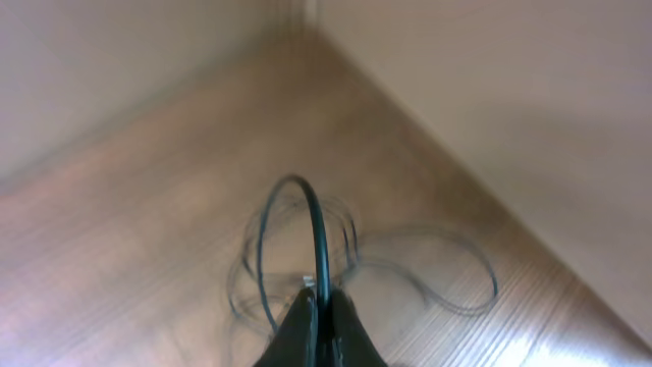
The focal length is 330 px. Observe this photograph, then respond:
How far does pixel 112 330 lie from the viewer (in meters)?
0.40

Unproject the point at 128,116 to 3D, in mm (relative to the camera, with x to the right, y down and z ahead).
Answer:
(-295, -101, 500)

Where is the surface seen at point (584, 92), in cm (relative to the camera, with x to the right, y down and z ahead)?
(27.1, -9.4, 33.9)

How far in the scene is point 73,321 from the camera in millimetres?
395

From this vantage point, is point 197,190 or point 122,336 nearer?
point 122,336

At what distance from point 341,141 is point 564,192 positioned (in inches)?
12.39

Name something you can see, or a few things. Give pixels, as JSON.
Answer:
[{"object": "black cable", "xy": [317, 240]}, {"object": "cables", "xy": [439, 275]}]

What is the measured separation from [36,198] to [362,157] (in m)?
0.46

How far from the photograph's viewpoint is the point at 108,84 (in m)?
0.46

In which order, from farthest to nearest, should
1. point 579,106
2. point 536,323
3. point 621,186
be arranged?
point 536,323
point 621,186
point 579,106

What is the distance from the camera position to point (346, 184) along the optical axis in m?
0.50

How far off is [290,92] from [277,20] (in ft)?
0.48

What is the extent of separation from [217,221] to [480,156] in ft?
1.31

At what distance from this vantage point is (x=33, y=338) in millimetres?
384

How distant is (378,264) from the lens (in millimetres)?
463

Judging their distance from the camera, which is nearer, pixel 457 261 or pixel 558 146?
pixel 558 146

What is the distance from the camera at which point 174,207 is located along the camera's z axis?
18.09 inches

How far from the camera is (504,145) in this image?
1.499 feet
